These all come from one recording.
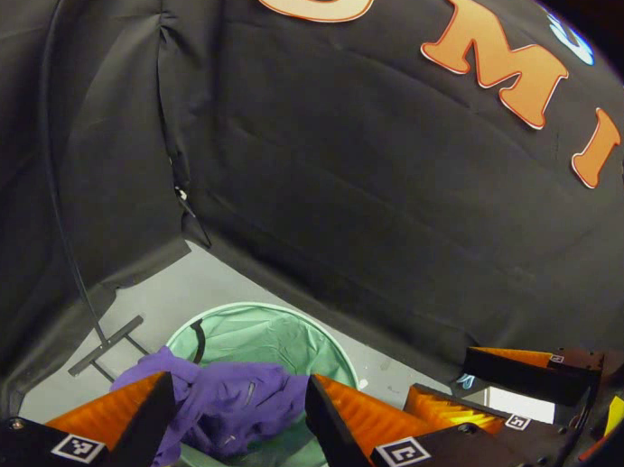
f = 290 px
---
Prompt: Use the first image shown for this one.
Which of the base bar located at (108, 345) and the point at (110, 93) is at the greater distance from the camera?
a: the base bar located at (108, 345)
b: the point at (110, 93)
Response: a: the base bar located at (108, 345)

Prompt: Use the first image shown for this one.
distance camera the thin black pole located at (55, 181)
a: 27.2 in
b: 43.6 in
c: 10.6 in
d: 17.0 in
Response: c: 10.6 in

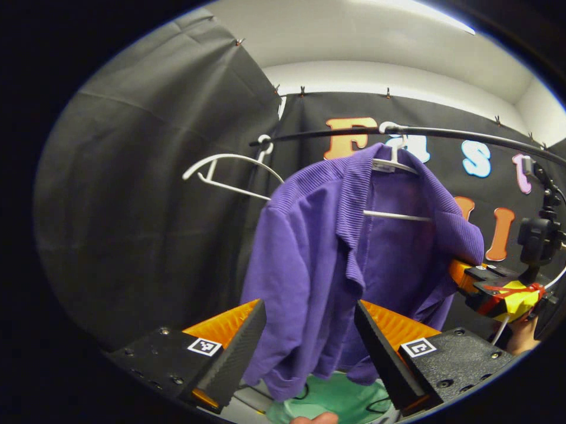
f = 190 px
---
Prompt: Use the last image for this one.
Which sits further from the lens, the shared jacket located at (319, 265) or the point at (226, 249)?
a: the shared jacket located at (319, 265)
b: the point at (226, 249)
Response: b: the point at (226, 249)

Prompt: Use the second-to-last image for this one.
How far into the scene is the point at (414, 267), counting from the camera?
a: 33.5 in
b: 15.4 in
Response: a: 33.5 in

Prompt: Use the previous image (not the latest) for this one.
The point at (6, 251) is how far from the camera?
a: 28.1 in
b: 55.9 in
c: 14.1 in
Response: c: 14.1 in

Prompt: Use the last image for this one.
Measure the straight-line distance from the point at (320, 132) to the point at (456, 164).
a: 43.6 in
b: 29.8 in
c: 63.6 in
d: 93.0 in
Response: b: 29.8 in

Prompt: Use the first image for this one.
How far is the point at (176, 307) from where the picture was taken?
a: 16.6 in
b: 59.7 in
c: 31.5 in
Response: c: 31.5 in

